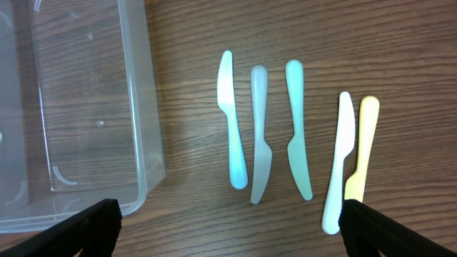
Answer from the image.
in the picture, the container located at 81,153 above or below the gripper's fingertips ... above
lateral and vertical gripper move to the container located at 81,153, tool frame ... left by 0.198 meters, down by 0.090 meters
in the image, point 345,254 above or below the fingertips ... below
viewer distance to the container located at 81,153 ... 0.312 meters
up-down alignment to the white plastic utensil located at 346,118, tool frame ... down by 0.039 meters
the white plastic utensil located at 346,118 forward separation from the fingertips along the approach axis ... 0.195 meters
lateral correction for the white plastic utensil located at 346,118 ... right
